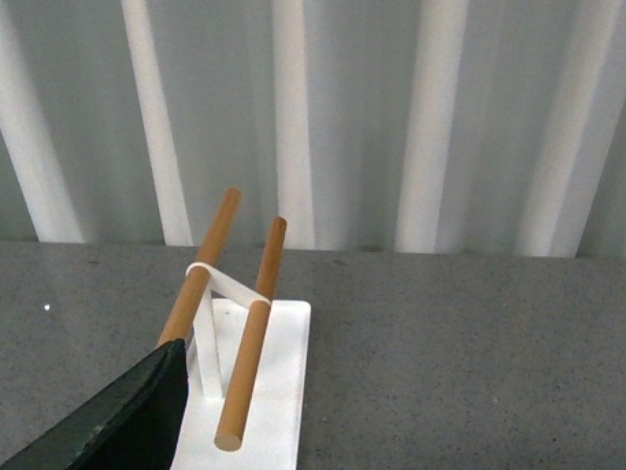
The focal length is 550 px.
1. Depth-wise, which is further back, the spot at (x=240, y=399) or the spot at (x=441, y=421)?
My answer is the spot at (x=441, y=421).
2. What is the true 3D distance from the spot at (x=282, y=377) to the spot at (x=569, y=71) in cm?
I'd say 43.1 cm.
3. depth of the spot at (x=537, y=366)
Use cm.
That's 50.0 cm.
4. Determine whether the spot at (x=571, y=247) or the spot at (x=569, y=71) is closer to the camera.
The spot at (x=569, y=71) is closer to the camera.
